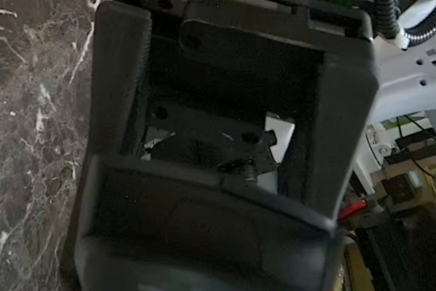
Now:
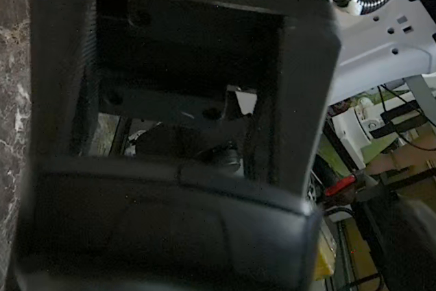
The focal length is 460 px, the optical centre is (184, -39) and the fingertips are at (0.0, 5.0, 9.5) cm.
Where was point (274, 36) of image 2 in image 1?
[314, 69]
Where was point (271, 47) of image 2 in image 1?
[310, 80]
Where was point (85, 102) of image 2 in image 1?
[135, 113]
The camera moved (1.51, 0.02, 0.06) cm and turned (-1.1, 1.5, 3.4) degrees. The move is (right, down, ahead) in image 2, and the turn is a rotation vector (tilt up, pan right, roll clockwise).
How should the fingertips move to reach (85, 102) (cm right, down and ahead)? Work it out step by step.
Match in image 1: (135, 113)
Lens distortion: small
Without the rotation = (135, 113) rotated by (1.1, -1.5, -3.4) degrees = (132, 107)
Parallax in x = 132 - 85 = 47 px
Pixels from centre = 132 - 184 = -52 px
Depth = (focal length × move right - pixels from centre × move ahead) / parallax = (460 × 1.51 - (-52) × 0.06) / 47 = (694.6 - (-3.12)) / 47 = 697.72 / 47 = 14.8 cm
Right of the camera ≈ -3.2 cm
Down from the camera ≈ 4.3 cm
Offset = (right, down, depth) - fingertips = (-3.2, 4.3, 14.8) - (0.0, 5.0, 9.5) = (-3.2, -0.7, 5.3) cm
Is that point where the fingertips would close? no
